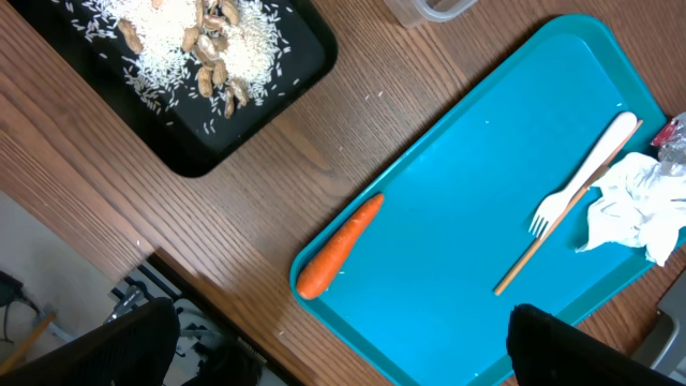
is the carrot down or up from the black tray at pixel (189, 149) in the photo? one word answer down
Which horizontal direction in the frame leads the black tray at pixel (189, 149) to the carrot? right
If the gripper moves 10 centimetres straight forward, do its fingertips overshoot the position level with the black tray at pixel (189, 149)? no
